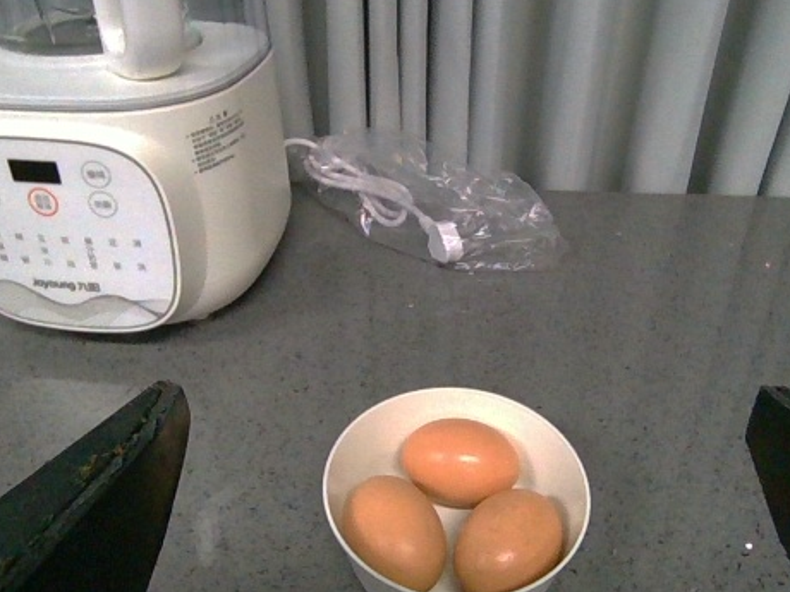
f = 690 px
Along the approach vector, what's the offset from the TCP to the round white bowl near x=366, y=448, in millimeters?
167 mm
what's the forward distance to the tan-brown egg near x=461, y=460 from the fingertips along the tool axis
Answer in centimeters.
15.3 cm
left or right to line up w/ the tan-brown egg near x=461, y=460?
Right
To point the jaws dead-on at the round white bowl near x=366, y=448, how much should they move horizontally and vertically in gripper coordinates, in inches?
1.0 in left, 7.2 in down
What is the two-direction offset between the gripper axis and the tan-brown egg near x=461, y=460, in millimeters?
20 mm right, 176 mm down
